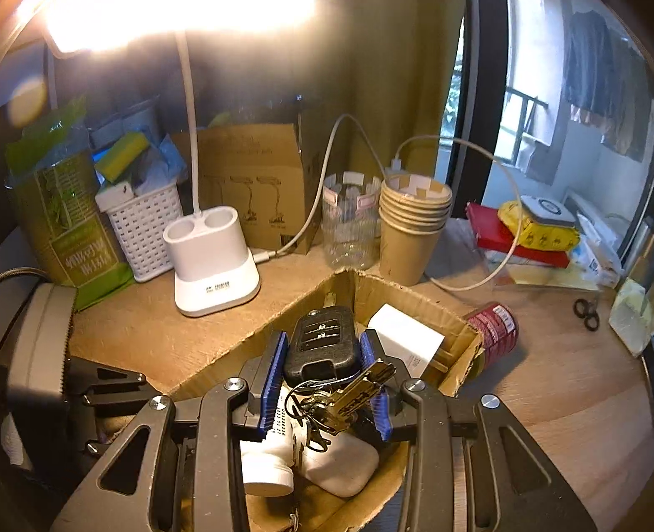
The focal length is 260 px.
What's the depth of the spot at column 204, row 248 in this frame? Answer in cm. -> 25.5
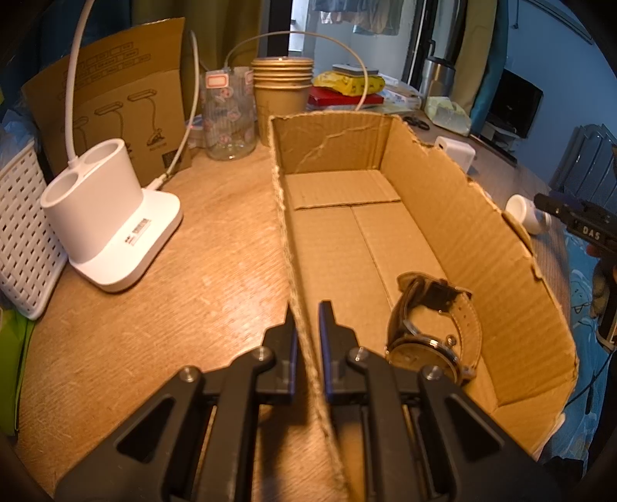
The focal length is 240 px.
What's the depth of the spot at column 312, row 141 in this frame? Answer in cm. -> 20.7
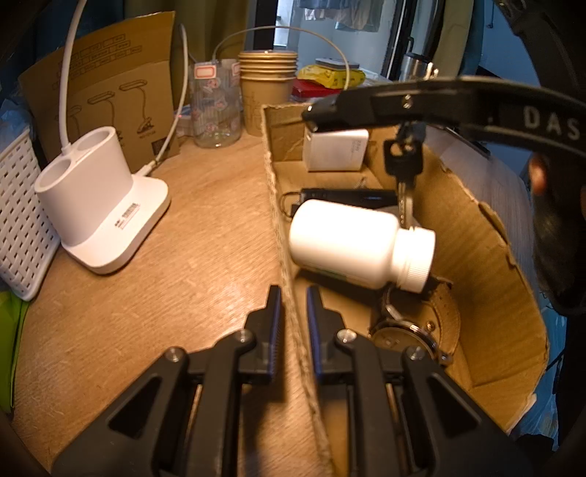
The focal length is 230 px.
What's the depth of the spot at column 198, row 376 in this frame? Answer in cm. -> 6.3
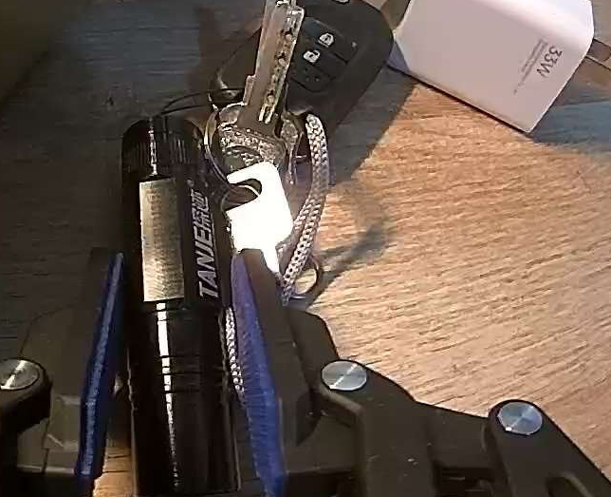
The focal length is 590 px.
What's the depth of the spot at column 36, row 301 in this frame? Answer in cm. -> 12.2
